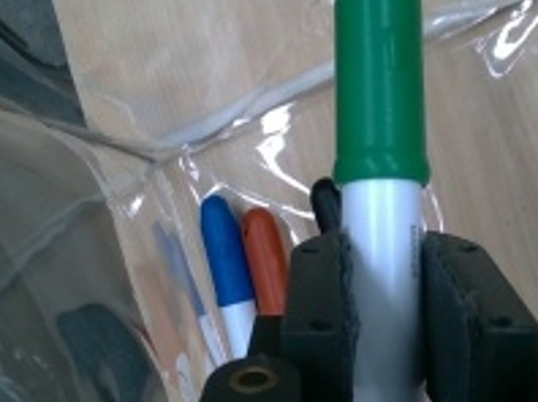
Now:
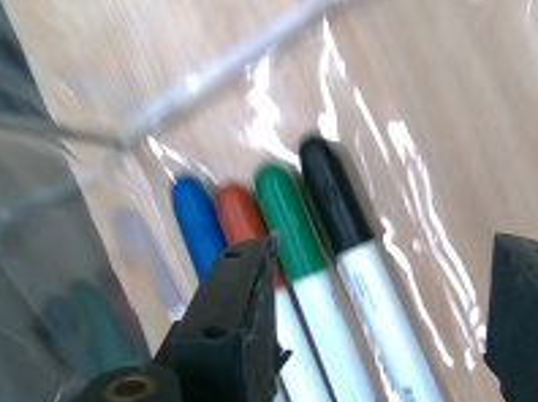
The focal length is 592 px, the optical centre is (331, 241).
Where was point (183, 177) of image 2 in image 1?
[211, 198]
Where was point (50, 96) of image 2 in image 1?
[89, 108]
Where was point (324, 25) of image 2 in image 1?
hidden
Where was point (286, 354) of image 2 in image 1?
hidden
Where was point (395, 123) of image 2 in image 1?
hidden
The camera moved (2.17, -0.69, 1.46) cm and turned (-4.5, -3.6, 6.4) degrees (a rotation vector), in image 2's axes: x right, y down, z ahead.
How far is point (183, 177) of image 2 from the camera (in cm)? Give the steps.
Match in image 1: (211, 198)
Lens distortion: small
With the camera's turn undone = (211, 198) rotated by (4.5, 3.6, -6.4) degrees = (242, 163)
Shift in x = 242 - 183 = 59 px
Pixels from centre = 242 - 331 = -89 px
Depth = (focal length * move right - pixels from centre * move ahead) / shift = (592 * 2.17 - (-89) * 1.46) / 59 = (1284.64 - (-129.94)) / 59 = 1414.58 / 59 = 24.0 cm
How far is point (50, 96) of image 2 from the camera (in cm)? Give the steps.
Match in image 1: (89, 108)
Lens distortion: small
With the camera's turn undone = (89, 108) rotated by (4.5, 3.6, -6.4) degrees = (112, 88)
Shift in x = 112 - 50 = 62 px
Pixels from centre = 112 - 331 = -219 px
Depth = (focal length * move right - pixels from centre * move ahead) / shift = (592 * 2.17 - (-219) * 1.46) / 62 = (1284.64 - (-319.74)) / 62 = 1604.38 / 62 = 25.9 cm
